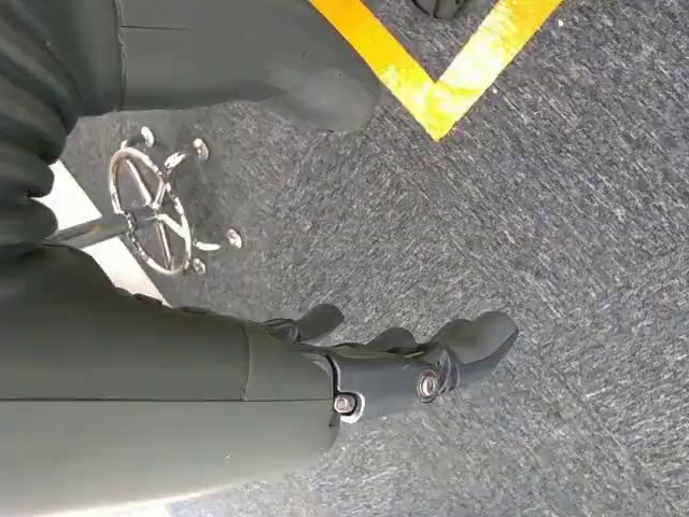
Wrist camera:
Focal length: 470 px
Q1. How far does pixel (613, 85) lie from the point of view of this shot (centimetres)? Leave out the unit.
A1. 52.2

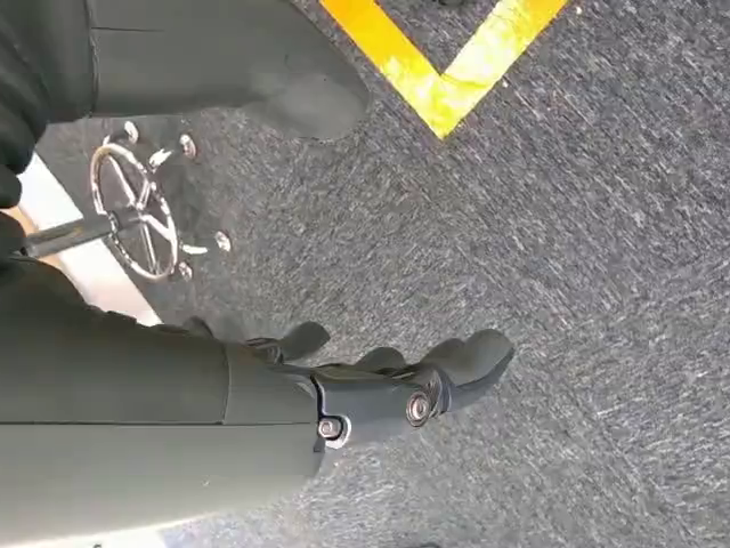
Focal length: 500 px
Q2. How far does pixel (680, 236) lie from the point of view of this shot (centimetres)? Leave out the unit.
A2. 55.9

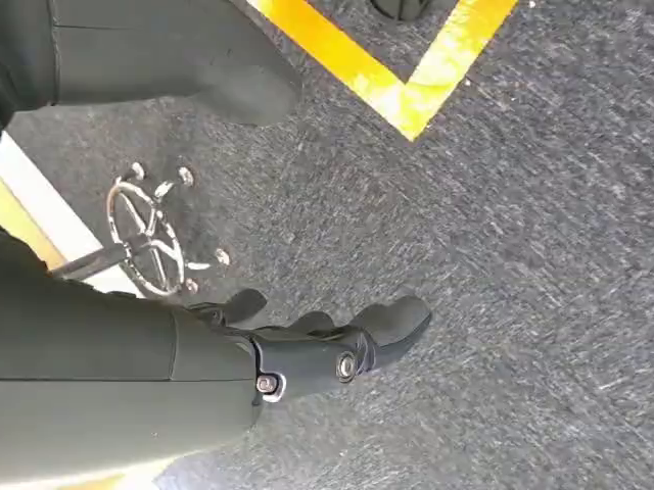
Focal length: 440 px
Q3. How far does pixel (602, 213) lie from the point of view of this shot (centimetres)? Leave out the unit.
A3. 56.9

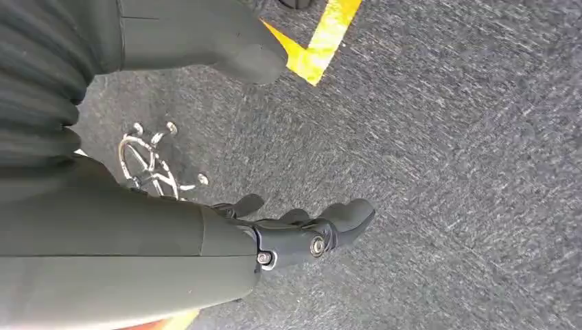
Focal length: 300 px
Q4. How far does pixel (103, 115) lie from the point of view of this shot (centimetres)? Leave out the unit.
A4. 126.8

